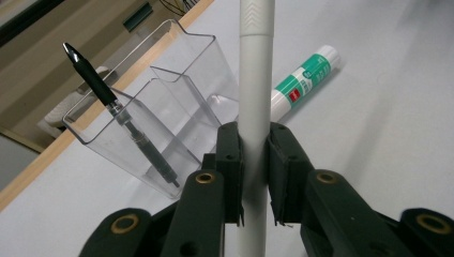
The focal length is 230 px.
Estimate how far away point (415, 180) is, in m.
0.154
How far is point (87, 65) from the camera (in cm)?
17.8
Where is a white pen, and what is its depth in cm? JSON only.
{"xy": [256, 80], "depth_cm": 8.8}
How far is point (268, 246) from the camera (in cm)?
16.6
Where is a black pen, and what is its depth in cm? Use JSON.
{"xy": [107, 96], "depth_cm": 18.5}
